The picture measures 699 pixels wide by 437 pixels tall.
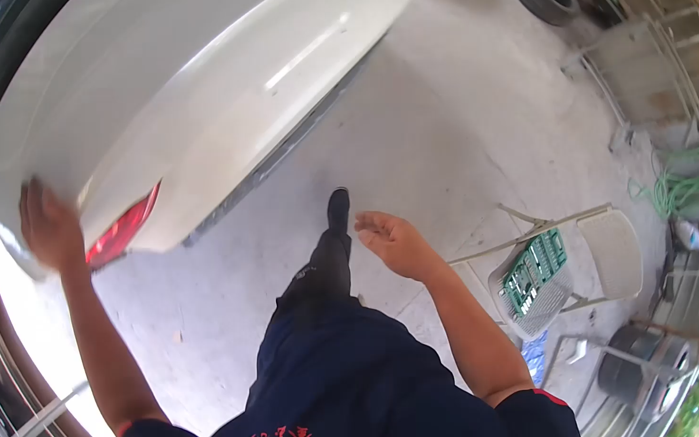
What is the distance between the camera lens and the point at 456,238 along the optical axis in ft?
4.918

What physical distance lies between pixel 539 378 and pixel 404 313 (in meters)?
1.266

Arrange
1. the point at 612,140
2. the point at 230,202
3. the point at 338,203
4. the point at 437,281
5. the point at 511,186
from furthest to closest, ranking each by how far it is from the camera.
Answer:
the point at 612,140
the point at 511,186
the point at 338,203
the point at 230,202
the point at 437,281

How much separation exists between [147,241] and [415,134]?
1.351 m

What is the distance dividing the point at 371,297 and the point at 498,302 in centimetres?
59.8

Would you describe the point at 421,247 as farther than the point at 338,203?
No

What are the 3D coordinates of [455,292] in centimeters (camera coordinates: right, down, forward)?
(15.2, 10.6, 39.1)

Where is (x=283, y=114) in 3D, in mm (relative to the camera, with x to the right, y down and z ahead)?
(-152, -239, 626)

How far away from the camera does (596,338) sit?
5.234ft

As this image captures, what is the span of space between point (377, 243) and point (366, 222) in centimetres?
6.4

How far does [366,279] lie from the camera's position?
4.382 ft

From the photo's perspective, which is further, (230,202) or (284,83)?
(230,202)

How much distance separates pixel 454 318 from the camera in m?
0.392

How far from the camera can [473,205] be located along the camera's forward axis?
149.7 cm

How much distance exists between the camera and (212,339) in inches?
51.87

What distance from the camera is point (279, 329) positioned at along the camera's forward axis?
19.61 inches

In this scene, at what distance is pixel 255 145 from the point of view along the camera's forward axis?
0.624 m

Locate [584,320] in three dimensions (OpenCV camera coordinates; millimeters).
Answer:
(1774, 741, 1567)

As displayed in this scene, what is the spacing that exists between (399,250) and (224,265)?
1147 mm

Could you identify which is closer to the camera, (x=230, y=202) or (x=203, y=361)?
(x=230, y=202)

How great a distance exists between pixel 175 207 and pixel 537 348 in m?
2.146

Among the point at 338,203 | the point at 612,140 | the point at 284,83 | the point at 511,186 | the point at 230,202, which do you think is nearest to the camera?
the point at 284,83

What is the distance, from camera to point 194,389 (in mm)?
1311
